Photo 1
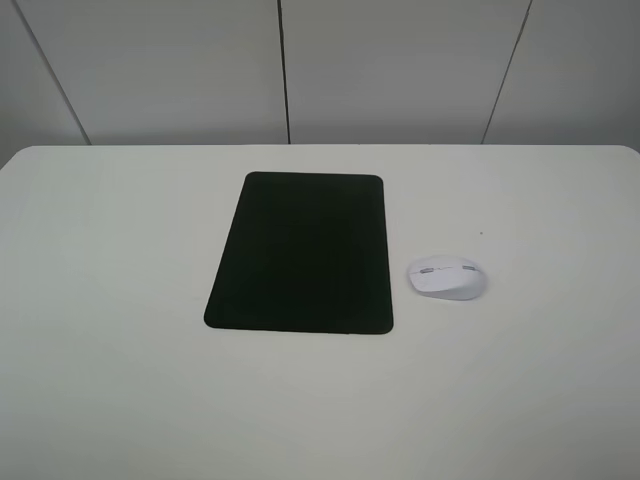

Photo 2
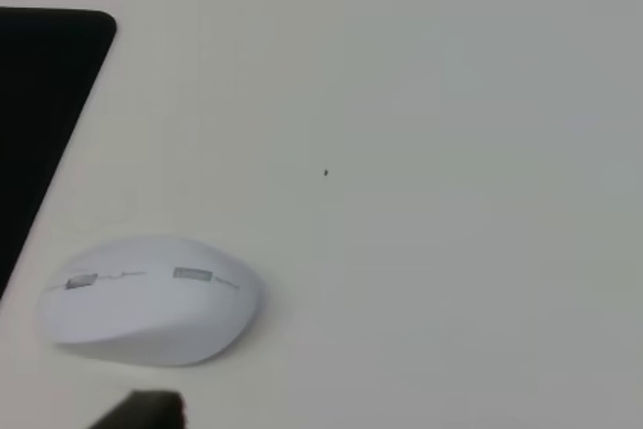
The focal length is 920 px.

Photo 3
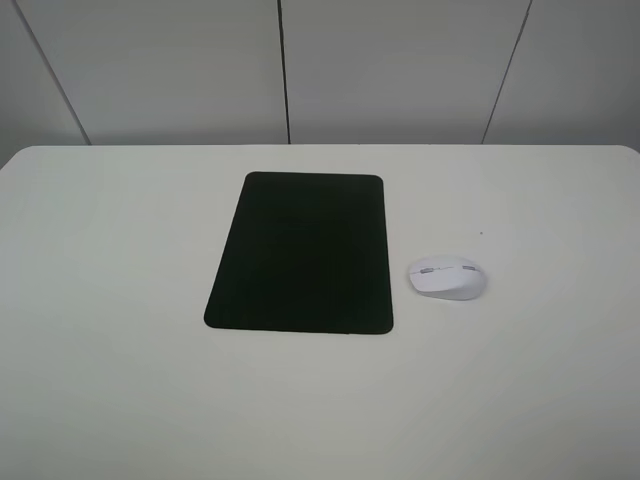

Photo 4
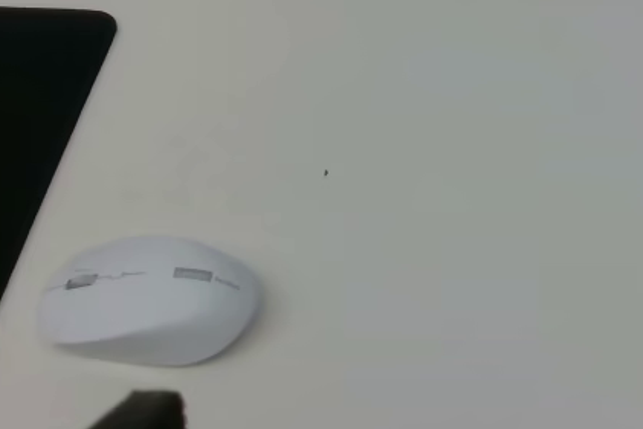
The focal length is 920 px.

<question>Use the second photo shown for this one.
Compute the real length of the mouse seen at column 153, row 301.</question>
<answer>Approx. 90 millimetres.</answer>
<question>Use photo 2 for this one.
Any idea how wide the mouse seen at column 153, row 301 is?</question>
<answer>Approx. 56 millimetres.</answer>
